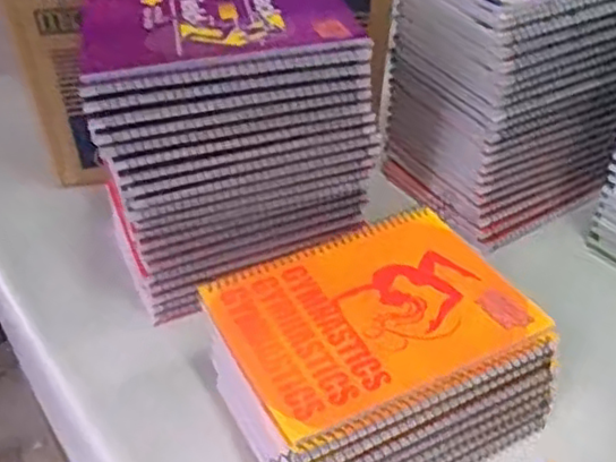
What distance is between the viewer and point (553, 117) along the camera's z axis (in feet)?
2.108

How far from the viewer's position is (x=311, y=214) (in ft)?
2.039

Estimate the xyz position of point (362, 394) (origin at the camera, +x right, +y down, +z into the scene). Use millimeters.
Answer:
(34, 100, 459)

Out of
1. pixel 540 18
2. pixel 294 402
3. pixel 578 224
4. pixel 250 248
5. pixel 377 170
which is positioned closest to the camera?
pixel 294 402

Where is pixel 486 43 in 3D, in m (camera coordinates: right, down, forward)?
(0.138, -0.145, 0.576)

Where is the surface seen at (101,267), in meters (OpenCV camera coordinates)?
(-0.187, 0.033, 0.681)

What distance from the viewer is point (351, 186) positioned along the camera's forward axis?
24.06 inches

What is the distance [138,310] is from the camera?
63.0 cm

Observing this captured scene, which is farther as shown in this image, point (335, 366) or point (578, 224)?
point (578, 224)

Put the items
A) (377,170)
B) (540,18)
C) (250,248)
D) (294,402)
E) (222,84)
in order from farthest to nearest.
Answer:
(377,170) → (250,248) → (540,18) → (222,84) → (294,402)

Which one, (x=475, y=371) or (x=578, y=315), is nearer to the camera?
(x=475, y=371)

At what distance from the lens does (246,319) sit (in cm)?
51.6

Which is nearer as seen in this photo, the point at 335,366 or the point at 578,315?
the point at 335,366

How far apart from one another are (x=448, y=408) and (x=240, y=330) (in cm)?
14.7

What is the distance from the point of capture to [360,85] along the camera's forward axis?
537mm

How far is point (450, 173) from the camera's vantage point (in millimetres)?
685

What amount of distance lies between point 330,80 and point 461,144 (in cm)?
18.2

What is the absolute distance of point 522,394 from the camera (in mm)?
501

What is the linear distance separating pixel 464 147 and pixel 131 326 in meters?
0.322

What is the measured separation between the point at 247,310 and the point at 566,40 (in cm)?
33.2

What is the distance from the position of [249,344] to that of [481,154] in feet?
0.892

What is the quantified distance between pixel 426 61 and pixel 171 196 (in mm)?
263

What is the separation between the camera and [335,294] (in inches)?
20.70
